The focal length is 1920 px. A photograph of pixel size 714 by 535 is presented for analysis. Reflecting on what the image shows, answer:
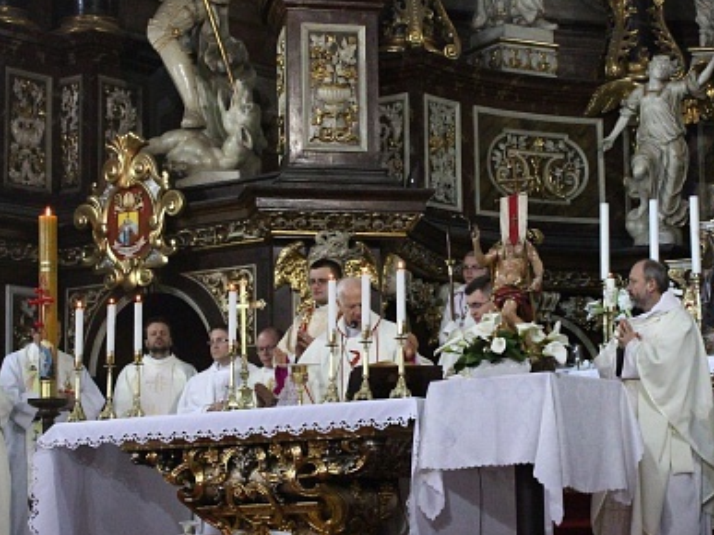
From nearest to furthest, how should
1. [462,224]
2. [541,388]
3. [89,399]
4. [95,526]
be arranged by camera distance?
[541,388]
[95,526]
[89,399]
[462,224]

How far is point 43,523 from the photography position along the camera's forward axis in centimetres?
1025

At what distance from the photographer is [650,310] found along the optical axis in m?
10.4

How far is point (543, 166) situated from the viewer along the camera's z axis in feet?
55.7

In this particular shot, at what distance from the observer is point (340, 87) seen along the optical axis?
1490 cm

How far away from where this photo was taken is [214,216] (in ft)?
48.9

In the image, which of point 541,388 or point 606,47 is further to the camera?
point 606,47

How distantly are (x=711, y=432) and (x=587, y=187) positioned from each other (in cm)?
682

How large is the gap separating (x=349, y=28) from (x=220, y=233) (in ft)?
6.25

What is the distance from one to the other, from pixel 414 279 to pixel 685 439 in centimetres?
491

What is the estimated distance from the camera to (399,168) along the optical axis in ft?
52.6

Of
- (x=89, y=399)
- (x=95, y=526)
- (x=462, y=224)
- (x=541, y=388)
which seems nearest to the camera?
(x=541, y=388)

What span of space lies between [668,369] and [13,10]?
768 centimetres

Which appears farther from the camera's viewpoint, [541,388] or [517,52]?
[517,52]

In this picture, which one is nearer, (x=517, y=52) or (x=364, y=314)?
(x=364, y=314)

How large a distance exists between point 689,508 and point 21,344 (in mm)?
6912

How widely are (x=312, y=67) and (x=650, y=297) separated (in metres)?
5.30

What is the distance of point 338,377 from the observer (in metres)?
9.88

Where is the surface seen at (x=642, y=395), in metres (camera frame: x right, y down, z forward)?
(1.58, 0.71, 10.55)

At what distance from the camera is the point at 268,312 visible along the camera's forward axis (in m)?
14.6

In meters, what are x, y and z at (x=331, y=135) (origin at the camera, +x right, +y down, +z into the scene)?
(-0.20, -1.02, 14.81)

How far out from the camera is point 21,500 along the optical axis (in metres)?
13.1

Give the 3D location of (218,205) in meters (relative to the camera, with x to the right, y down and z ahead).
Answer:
(-1.07, -0.48, 14.81)
